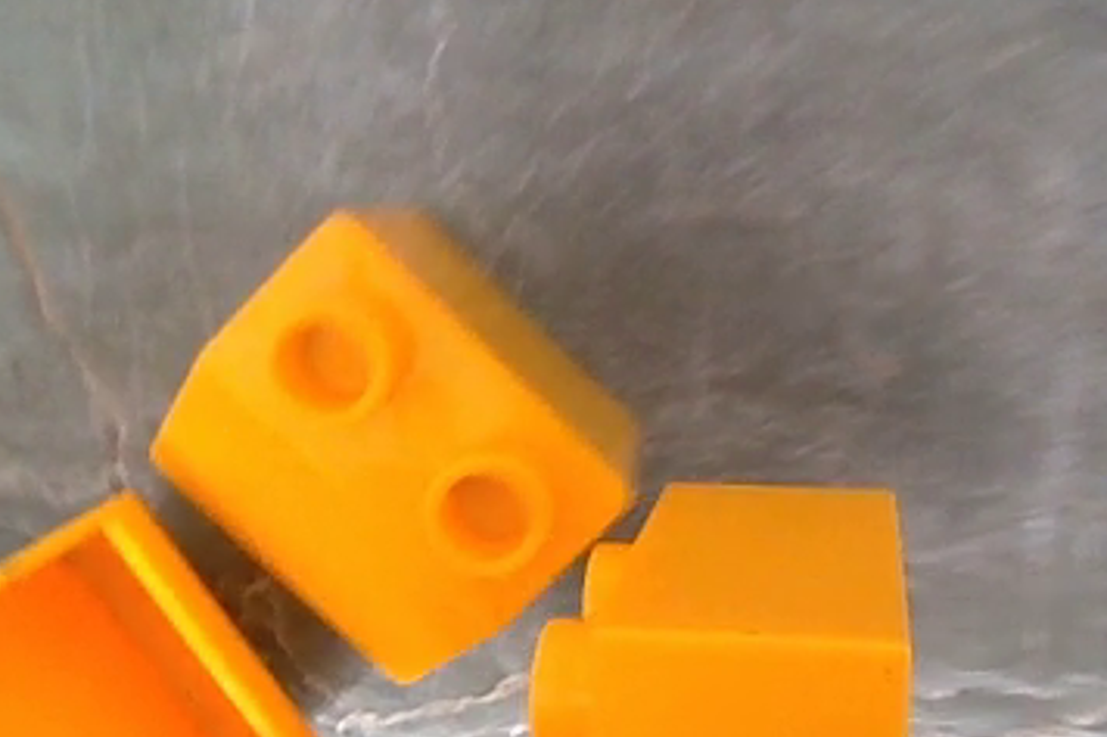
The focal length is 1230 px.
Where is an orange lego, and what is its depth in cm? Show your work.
Position in the image: (387, 433)
Edges: (250, 301), (543, 589)
Apparent size = sqrt((543 - 250)^2 + (589 - 301)^2) = 411 px
True size: about 3.1 cm
Distance from the camera = focal length * true size / apparent size = 1230 * 3.1 / 411 = 9.3 cm
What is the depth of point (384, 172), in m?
0.118
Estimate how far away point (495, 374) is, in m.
0.093
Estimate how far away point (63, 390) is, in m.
0.121
